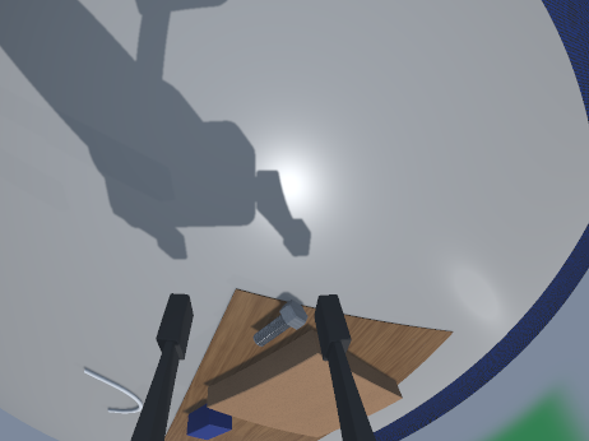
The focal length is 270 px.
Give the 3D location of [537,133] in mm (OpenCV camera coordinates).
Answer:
(224, -77, 170)

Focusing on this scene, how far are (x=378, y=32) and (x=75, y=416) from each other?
25.65 inches

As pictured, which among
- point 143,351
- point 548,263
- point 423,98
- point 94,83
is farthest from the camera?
point 548,263

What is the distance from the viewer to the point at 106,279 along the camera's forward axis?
16.3 cm

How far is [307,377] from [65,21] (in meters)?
0.312

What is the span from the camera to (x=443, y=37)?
127mm

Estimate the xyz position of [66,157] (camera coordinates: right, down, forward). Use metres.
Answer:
(-0.136, -0.039, 0.120)

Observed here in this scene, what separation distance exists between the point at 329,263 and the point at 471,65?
17.2cm

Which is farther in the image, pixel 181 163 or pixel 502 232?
pixel 502 232

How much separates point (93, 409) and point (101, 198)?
0.386m

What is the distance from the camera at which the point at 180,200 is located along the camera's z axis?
14.8 centimetres

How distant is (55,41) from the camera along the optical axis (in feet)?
0.284

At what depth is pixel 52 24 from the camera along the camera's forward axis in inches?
3.18

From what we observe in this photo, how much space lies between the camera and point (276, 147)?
5.67 inches

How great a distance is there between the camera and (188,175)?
0.466 feet

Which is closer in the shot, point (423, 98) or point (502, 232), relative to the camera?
point (423, 98)

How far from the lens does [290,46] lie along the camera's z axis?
12.0cm
